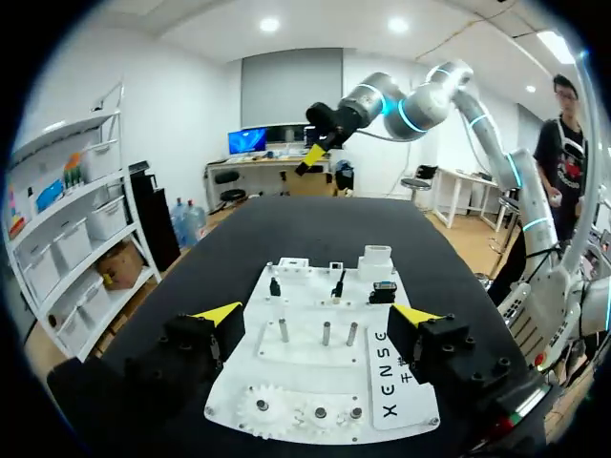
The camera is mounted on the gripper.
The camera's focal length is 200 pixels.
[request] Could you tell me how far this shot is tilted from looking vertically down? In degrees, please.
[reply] 65
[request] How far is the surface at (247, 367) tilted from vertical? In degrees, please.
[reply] 89
